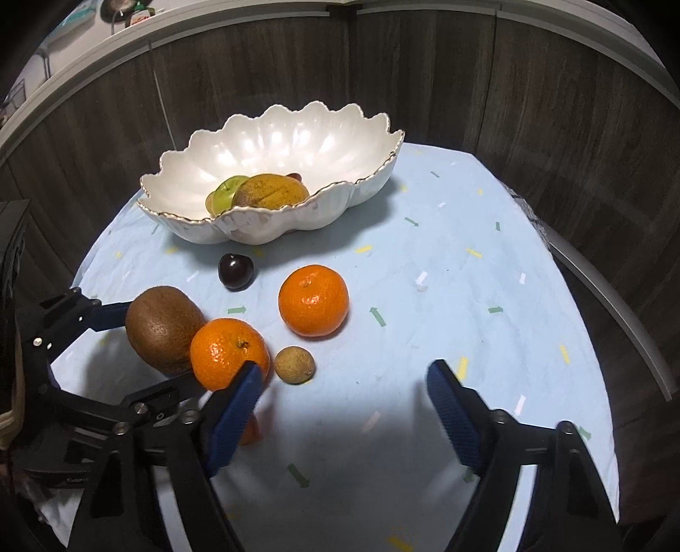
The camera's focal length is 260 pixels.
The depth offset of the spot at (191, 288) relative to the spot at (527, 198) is -12.9 centimetres.
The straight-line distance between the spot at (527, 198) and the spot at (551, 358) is 30.4 centimetres.
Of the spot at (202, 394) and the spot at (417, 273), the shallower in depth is the spot at (202, 394).
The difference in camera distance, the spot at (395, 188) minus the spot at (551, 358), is 13.2 centimetres.
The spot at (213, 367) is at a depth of 11.9 centimetres.
